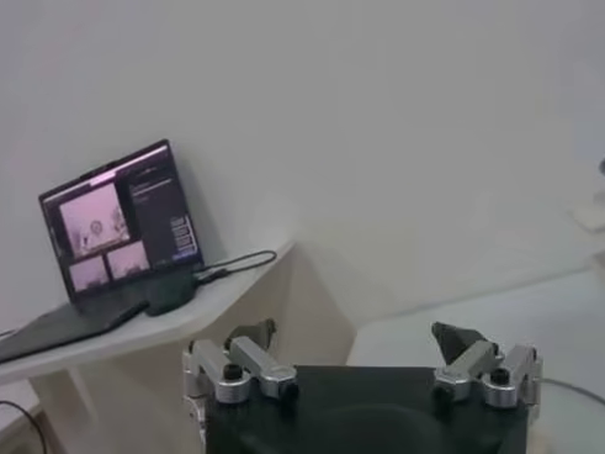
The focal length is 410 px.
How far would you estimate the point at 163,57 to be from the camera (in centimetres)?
78.6

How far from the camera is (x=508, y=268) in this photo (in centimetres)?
66.9

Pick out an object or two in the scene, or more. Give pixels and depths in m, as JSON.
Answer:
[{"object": "laptop", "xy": [116, 228], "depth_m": 0.867}]

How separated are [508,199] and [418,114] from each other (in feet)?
0.680

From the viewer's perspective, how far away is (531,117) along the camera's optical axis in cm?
61.3

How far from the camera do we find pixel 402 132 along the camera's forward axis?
67.9 cm

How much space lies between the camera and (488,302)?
663 mm

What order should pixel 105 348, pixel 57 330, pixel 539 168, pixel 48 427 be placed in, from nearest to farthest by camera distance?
1. pixel 105 348
2. pixel 539 168
3. pixel 57 330
4. pixel 48 427

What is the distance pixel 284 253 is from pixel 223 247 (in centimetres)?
13.5

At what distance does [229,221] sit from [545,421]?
0.611 m

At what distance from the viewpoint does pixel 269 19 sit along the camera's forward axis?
2.329ft

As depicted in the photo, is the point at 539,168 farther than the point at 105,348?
Yes

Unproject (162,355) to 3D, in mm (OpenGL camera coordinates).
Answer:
(-312, -288, -933)

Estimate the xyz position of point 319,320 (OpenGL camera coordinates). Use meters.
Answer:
(0.035, -0.183, -0.797)

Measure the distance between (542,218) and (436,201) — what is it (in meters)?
0.175

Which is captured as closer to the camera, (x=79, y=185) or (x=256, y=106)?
(x=256, y=106)

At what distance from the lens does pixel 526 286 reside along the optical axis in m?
0.658

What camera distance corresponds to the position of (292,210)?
76.8 cm
